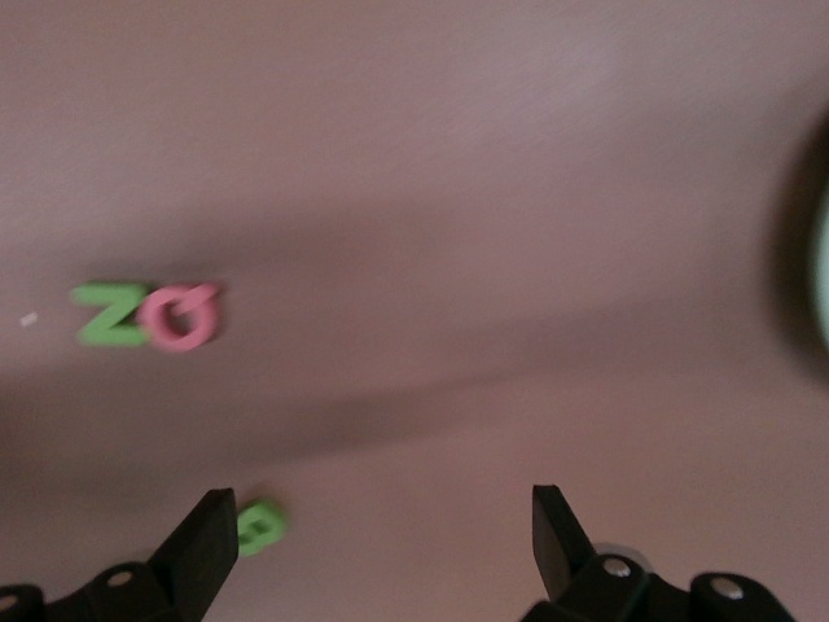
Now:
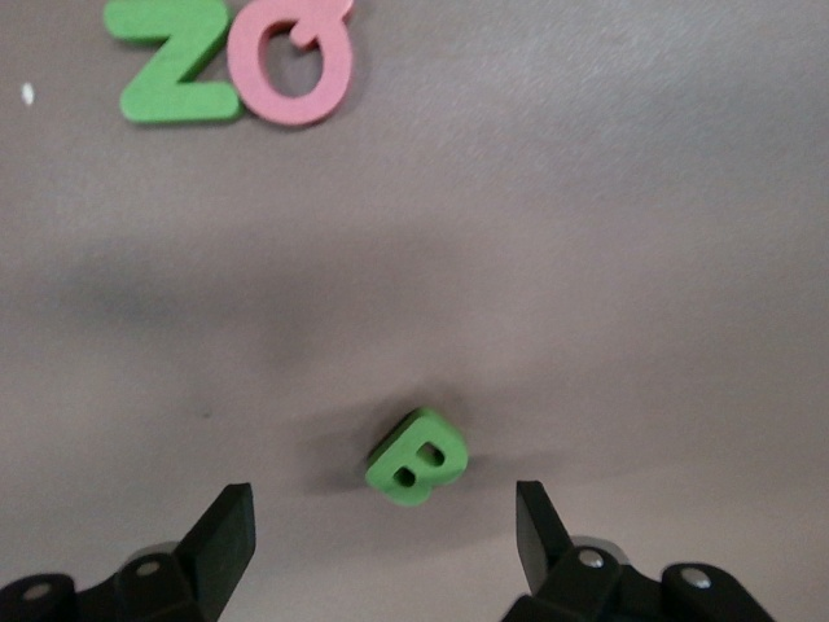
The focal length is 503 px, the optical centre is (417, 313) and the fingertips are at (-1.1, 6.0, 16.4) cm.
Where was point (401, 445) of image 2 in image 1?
[243, 521]
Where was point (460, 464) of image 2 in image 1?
[279, 533]
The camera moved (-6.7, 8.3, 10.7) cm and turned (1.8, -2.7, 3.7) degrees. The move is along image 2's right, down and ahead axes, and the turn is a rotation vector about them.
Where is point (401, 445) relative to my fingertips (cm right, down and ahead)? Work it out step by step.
Same point in image 1: (243, 521)
Lens distortion: small
Corrected for the turn = (243, 521) rotated by (-1.8, 2.7, -3.7) degrees = (281, 547)
Shift in x = 281 - 401 = -120 px
Pixels from centre = 281 - 417 = -136 px
Depth = (focal length * move right - pixels from centre * move ahead) / shift = (503 * (-6.7) - (-136) * 10.7) / (-120) = (-3370.1 - (-1455.2)) / (-120) = -1914.9 / (-120) = 16.0 cm
Right of the camera = (x - centre x) * depth / focal length = (401 - 417) * 16.0 / 503 = -0.5 cm
Down from the camera = (y - centre y) * depth / focal length = (445 - 313) * 16.0 / 503 = 4.2 cm
From the fingertips = (right, down, depth) - fingertips = (-0.5, 4.2, 16.0) - (-1.1, 6.0, 16.4) = (0.6, -1.8, -0.4) cm
Would the fingertips close on that exact spot? no
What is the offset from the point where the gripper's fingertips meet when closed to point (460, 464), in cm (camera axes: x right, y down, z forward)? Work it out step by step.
Same point in image 1: (279, 533)
Lens distortion: small
Corrected for the turn = (279, 533) rotated by (-1.8, 2.7, -3.7) degrees = (317, 557)
Shift in x = 317 - 460 = -143 px
Pixels from centre = 317 - 417 = -100 px
Depth = (focal length * move right - pixels from centre * move ahead) / shift = (503 * (-6.7) - (-100) * 10.7) / (-143) = (-3370.1 - (-1070)) / (-143) = -2300.1 / (-143) = 16.1 cm
Right of the camera = (x - centre x) * depth / focal length = (460 - 417) * 16.1 / 503 = 1.4 cm
Down from the camera = (y - centre y) * depth / focal length = (464 - 313) * 16.1 / 503 = 4.8 cm
From the fingertips = (right, down, depth) - fingertips = (1.4, 4.8, 16.1) - (-1.1, 6.0, 16.4) = (2.5, -1.2, -0.3) cm
Would the fingertips close on that exact spot? maybe
